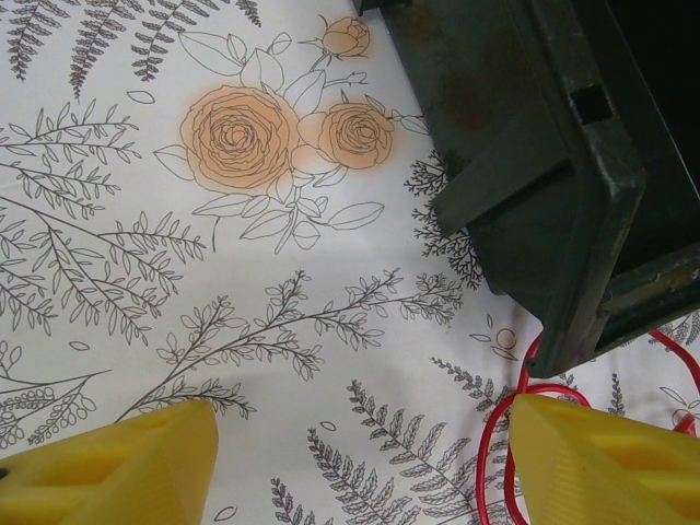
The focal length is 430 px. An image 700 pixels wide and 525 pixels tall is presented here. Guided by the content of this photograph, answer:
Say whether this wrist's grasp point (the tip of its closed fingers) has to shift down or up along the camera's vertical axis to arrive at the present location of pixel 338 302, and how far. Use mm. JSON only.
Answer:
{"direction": "up", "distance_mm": 21}

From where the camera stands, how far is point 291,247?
14.4cm

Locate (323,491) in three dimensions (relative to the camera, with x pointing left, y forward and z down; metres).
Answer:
(0.009, 0.131, 0.071)

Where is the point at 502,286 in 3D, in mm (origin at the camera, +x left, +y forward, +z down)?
(-49, 141, 8)

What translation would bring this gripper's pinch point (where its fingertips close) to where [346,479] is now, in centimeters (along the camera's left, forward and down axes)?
(0.4, 3.9, 3.3)

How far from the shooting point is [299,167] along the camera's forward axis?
0.489ft

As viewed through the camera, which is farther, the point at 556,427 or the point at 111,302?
the point at 111,302

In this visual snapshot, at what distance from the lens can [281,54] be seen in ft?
0.51

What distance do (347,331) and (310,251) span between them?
30 millimetres

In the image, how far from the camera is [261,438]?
13.1 centimetres

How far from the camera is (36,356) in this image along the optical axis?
0.13 metres

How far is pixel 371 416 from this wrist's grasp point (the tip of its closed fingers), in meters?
0.05

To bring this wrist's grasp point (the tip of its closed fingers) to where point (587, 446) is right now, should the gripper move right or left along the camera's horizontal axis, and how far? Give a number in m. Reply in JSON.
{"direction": "right", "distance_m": 0.036}

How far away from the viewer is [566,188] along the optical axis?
0.303ft

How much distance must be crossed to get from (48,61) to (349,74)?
0.337 ft

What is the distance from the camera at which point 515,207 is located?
11.5cm

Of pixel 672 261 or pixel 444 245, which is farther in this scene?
pixel 444 245

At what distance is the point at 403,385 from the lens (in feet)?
0.46

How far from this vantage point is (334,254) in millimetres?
145

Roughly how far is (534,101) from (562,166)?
15mm

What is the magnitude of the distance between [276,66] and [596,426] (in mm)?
147

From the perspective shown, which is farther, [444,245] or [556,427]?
[444,245]

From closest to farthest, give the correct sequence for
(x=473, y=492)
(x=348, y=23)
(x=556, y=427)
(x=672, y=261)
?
(x=556, y=427) → (x=672, y=261) → (x=473, y=492) → (x=348, y=23)

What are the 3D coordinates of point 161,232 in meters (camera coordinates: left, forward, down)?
(0.063, 0.138, -0.010)

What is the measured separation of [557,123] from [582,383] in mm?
108

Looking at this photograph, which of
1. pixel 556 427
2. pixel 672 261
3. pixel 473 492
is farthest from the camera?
pixel 473 492
